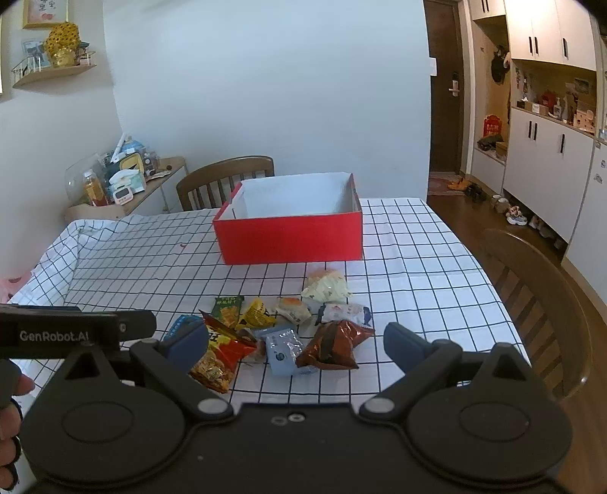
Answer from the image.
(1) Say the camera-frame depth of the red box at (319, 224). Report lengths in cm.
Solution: 48.9 cm
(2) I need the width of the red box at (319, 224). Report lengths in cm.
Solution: 27.2 cm
